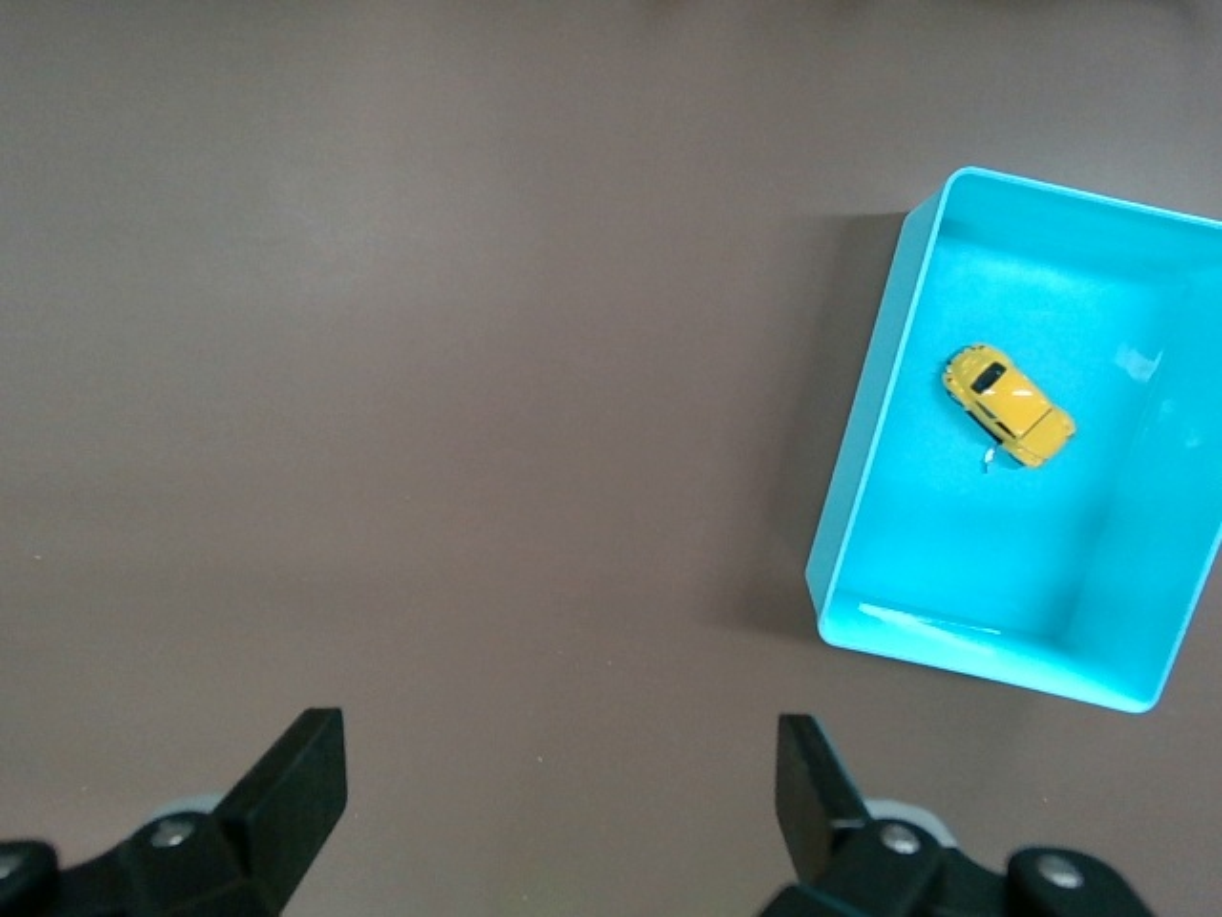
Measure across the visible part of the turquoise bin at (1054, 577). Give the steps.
True size ≈ 32.2 cm
Opposite edges: (985, 677), (1095, 195)
Size in pixels = √((1095 − 985)² + (677 − 195)²) = 494 px
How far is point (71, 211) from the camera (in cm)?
58.6
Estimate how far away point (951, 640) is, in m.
0.551
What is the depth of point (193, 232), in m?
0.584
